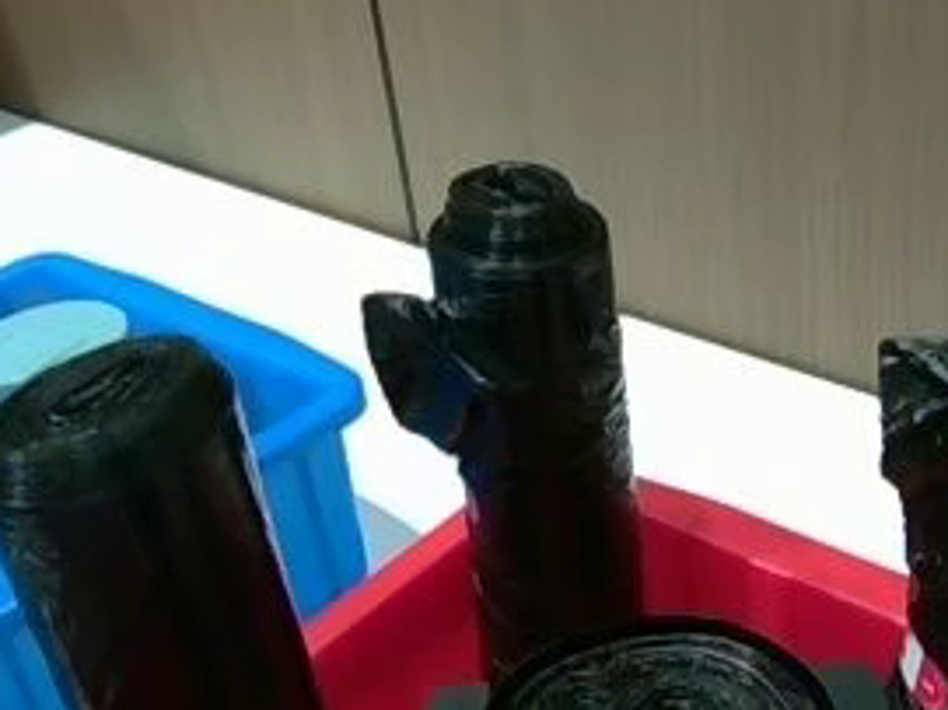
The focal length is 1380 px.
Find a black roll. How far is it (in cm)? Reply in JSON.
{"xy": [501, 365], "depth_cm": 27.8}
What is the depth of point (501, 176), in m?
0.29
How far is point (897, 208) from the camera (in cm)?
45.6
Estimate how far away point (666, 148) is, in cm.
51.0
